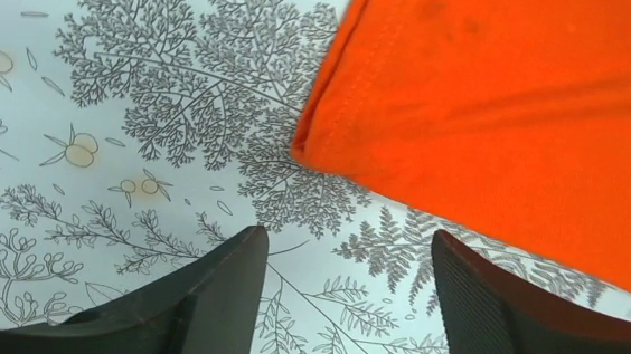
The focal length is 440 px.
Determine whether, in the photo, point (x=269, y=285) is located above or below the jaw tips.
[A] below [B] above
A
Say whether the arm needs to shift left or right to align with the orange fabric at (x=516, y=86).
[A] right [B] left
A
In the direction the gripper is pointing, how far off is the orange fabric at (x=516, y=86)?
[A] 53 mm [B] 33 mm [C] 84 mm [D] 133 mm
C
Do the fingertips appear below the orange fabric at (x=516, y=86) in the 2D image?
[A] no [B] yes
B
